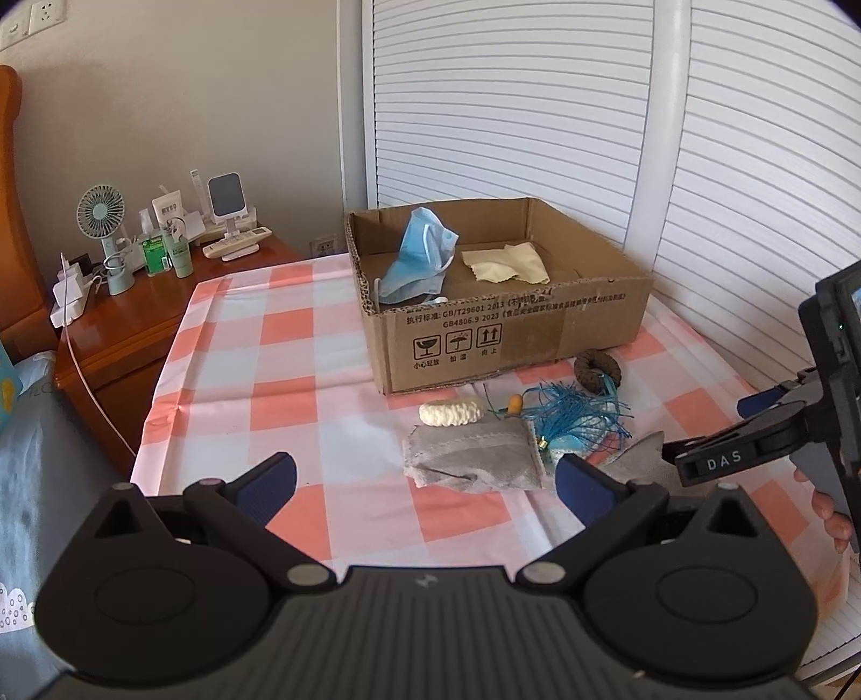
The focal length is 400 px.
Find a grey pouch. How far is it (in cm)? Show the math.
Location: (485, 455)
Edge pixels: (404, 459), (537, 452)
Size in the image = √((537 − 404)² + (459 − 452)²) = 133 px
Real size ≈ 8.8 cm
Depth = focal length × real size / size in the image = 400 × 8.8 / 133 = 26.5 cm
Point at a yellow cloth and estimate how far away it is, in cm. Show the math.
Location: (518, 261)
Edge pixels: (464, 263), (542, 263)
Size in the image = 542 − 464 = 78 px
Real size ≈ 9.1 cm
Depth = focal length × real size / size in the image = 400 × 9.1 / 78 = 46.7 cm
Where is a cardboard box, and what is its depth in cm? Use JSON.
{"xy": [491, 329], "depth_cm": 29.9}
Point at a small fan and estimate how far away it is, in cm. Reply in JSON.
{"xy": [100, 207], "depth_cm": 51.2}
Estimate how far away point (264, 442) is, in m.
0.279
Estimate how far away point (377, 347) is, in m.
0.282
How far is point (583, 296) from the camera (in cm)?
30.2
